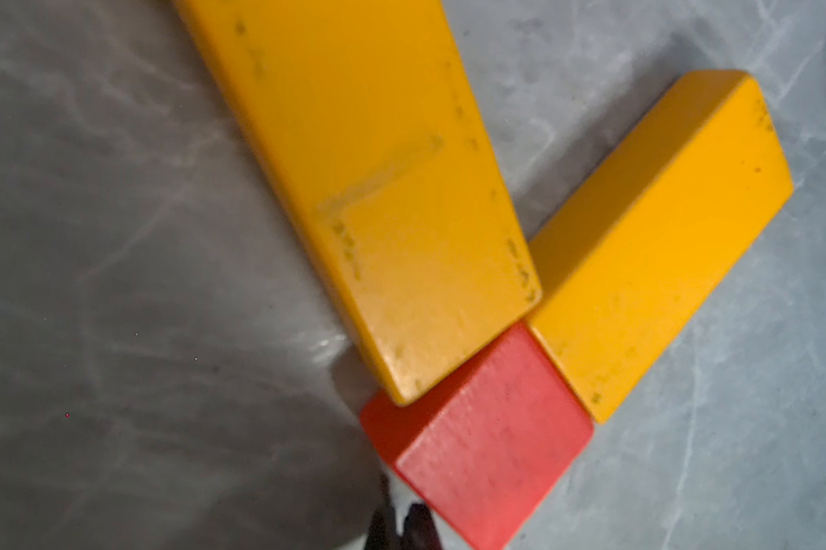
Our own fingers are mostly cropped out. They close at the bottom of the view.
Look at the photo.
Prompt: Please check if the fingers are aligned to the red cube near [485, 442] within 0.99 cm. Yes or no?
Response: no

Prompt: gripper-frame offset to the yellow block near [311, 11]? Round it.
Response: left 1 cm; up 8 cm; forward 1 cm

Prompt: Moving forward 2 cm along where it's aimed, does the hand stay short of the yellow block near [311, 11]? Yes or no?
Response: no

